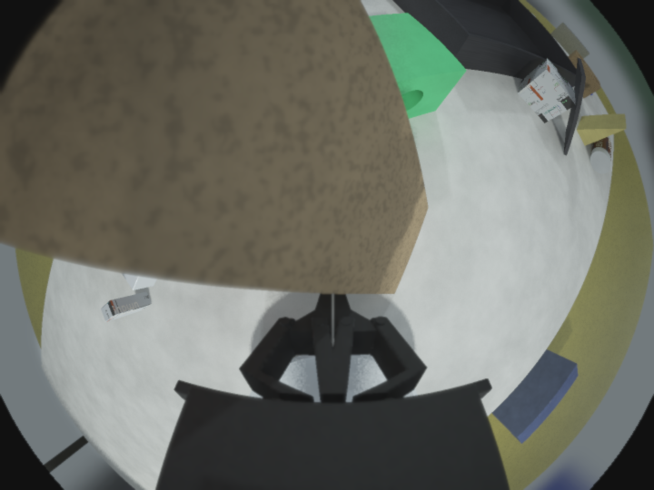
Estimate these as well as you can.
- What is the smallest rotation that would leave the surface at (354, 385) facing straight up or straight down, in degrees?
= 0
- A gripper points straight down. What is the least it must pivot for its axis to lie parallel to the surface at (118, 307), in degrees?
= 0
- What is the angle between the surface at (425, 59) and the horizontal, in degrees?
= 0
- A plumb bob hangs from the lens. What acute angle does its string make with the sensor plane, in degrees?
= 89
